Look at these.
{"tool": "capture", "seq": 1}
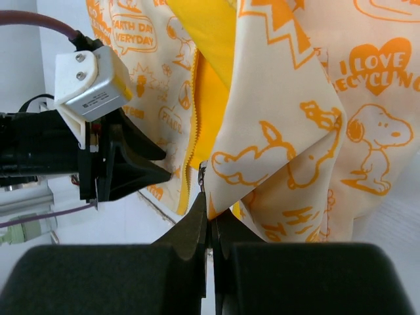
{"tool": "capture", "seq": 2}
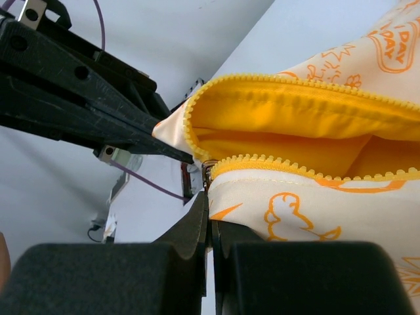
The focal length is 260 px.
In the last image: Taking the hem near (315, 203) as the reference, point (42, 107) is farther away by 6 cm.
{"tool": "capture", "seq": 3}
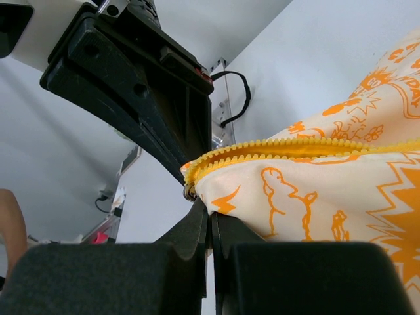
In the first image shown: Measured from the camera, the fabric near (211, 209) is 11 cm away.
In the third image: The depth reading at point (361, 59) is 40 cm.
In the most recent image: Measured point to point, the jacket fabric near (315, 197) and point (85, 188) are 133 cm apart.
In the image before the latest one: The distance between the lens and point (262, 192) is 10 cm.
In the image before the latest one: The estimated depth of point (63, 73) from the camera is 15 cm.
